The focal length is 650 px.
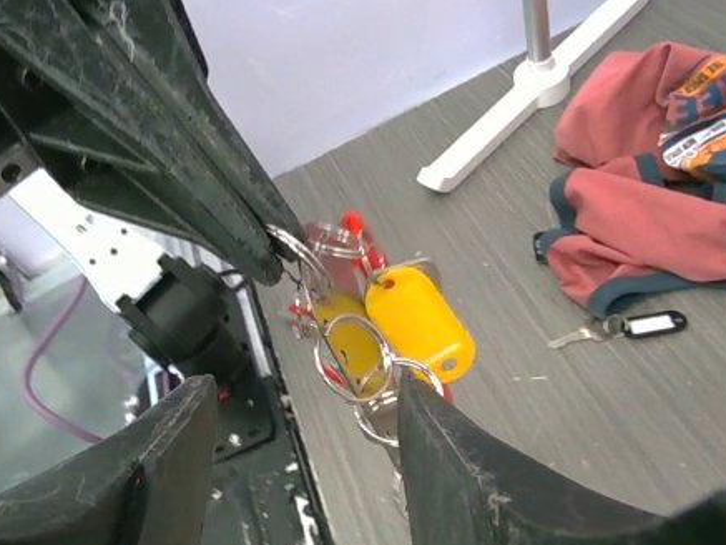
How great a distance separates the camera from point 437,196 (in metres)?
0.69

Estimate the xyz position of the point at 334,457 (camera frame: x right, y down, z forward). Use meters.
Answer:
(-0.024, 0.155, 0.539)

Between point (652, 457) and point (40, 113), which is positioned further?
point (652, 457)

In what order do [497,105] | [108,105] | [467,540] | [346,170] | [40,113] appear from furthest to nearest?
[346,170] → [497,105] → [40,113] → [108,105] → [467,540]

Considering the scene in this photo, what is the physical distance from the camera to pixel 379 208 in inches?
28.02

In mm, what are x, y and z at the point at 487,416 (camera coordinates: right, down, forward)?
(99, 115, 522)

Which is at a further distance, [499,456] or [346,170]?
[346,170]

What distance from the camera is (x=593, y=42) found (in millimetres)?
743

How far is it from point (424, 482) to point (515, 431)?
1.380 ft

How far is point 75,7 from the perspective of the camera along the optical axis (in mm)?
143

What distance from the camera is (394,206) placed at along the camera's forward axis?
70.7 cm

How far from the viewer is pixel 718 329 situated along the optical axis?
51.0 centimetres

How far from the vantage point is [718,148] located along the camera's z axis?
54.9 centimetres

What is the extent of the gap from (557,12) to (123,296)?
2.143 ft

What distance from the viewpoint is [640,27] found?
763 millimetres

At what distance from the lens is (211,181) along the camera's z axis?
0.15m

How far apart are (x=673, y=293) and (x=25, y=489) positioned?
54.6cm

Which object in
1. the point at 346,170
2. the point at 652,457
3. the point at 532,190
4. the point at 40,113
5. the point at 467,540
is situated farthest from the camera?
the point at 346,170

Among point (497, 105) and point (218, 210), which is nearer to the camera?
point (218, 210)

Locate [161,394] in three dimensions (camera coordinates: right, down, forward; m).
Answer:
(-0.203, 0.124, 0.641)

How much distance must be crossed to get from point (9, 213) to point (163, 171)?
0.74 metres

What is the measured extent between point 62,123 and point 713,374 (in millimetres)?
477

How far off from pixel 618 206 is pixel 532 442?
0.21m
